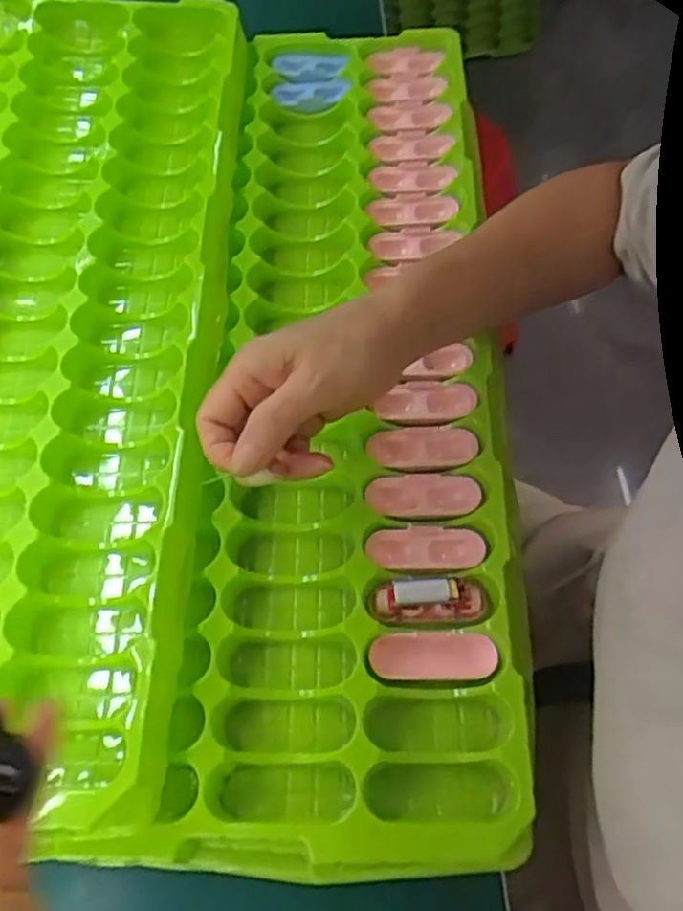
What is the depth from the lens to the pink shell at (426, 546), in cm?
41.0
